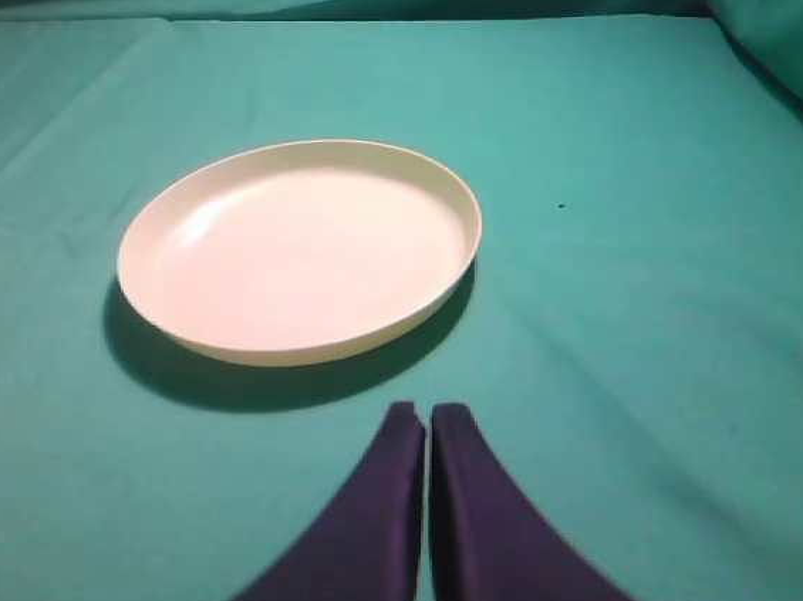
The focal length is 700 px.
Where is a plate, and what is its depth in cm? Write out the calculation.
Pixel: (300, 250)
Opposite edges: (120, 283), (482, 223)
Apparent size = √((482 − 120)² + (283 − 223)²) = 367 px
True size ≈ 18.2 cm
Depth = focal length × true size ÷ apparent size = 700 × 18.2 ÷ 367 = 34.7 cm
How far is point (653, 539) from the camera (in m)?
0.246
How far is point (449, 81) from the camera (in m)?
0.559
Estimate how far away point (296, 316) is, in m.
0.342
